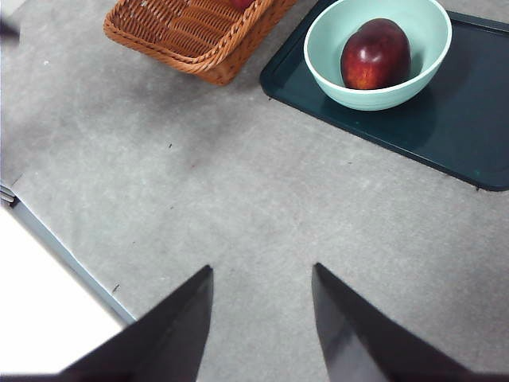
tool tip to the red apple at (375, 57) along axis ... 216 millimeters.
distance, fingertips to the dark tray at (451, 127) ... 265 millimeters.
the red apple at (375, 57) L-R distance from jaws ... Right by 95 millimeters.
Gripper-view vertical move to the teal bowl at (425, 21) ... Up.
TCP lateral offset to the teal bowl ... Right by 145 millimeters.
the red apple at (375, 57) vertical misalignment, end effector frame ... Up by 66 millimeters.
